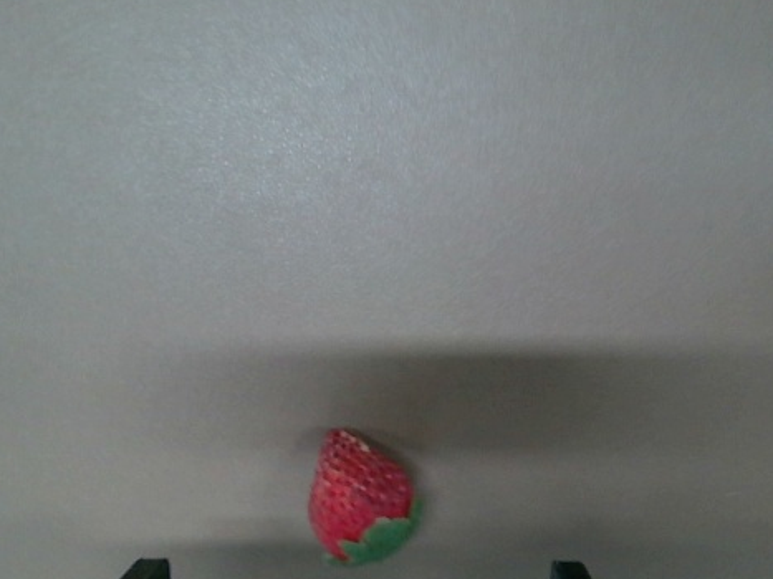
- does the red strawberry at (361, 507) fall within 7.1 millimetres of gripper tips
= No
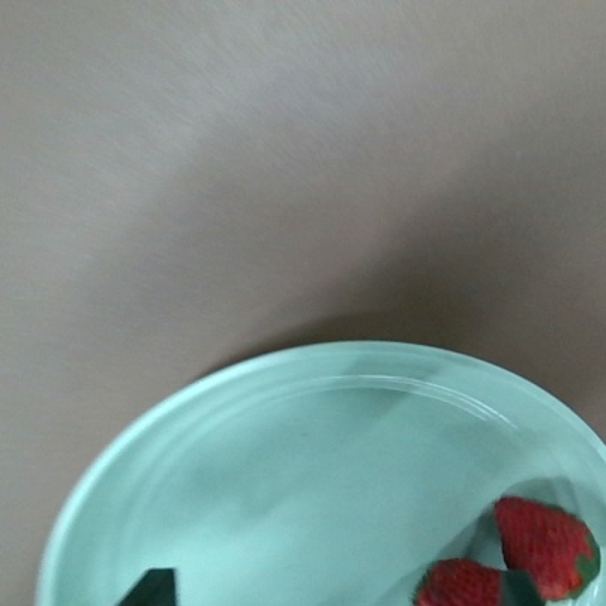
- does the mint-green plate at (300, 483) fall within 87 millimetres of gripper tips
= Yes
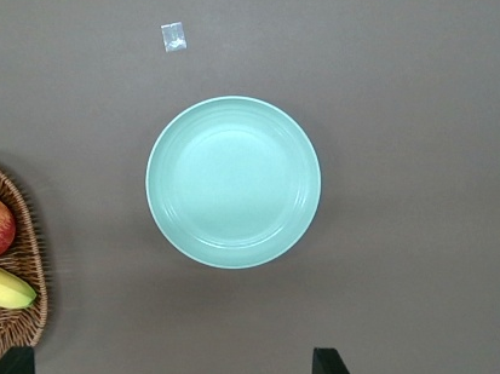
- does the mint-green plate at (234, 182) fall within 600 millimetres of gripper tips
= Yes
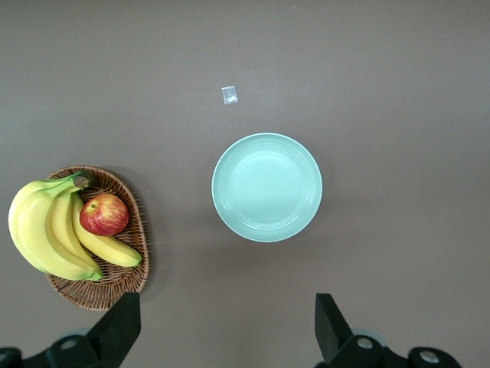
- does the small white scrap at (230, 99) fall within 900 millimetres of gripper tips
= Yes
